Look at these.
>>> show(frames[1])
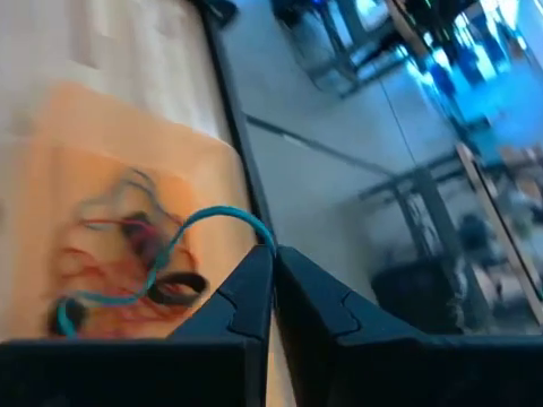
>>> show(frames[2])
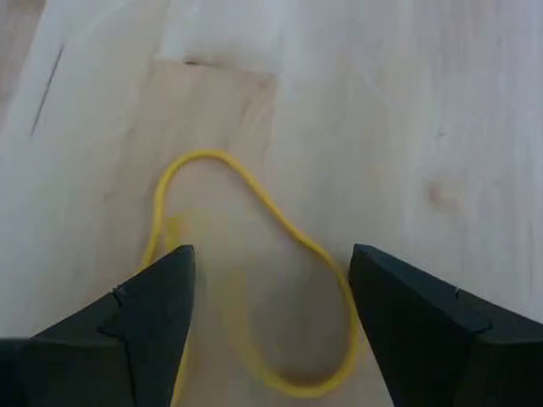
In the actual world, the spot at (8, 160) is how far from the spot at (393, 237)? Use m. 0.12
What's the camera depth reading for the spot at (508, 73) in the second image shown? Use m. 0.12
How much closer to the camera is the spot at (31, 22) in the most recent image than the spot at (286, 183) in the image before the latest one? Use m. 2.21
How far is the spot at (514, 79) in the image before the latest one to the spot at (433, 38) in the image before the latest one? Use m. 0.94
